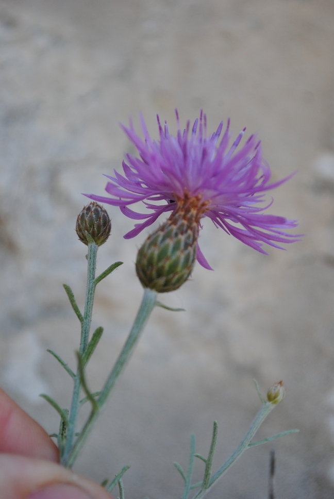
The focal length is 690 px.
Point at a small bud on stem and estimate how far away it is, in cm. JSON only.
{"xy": [93, 224], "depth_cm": 13.5}
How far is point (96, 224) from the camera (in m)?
0.135
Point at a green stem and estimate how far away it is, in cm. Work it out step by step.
Location: (82, 347)
Opposite edges: (67, 466), (95, 244)
Span in the image = √((95 - 67)² + (466 - 244)²) = 224 px
True span ≈ 4.0 cm
Depth = focal length × true span / span in the image = 690 × 4.0 / 224 = 12.3 cm
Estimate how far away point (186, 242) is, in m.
0.119
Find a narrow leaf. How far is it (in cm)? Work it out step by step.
Location: (210, 457)
Opposite edges: (204, 489), (216, 421)
Span in the image = √((216 - 204)² + (489 - 421)²) = 69 px
True span ≈ 1.3 cm
Depth = focal length × true span / span in the image = 690 × 1.3 / 69 = 13.0 cm
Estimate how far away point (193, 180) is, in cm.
12.3
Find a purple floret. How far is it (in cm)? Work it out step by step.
Location: (202, 179)
Opposite edges: (123, 162), (297, 222)
Span in the image = √((297 - 123)² + (222 - 162)²) = 184 px
True span ≈ 3.3 cm
Depth = focal length × true span / span in the image = 690 × 3.3 / 184 = 12.4 cm
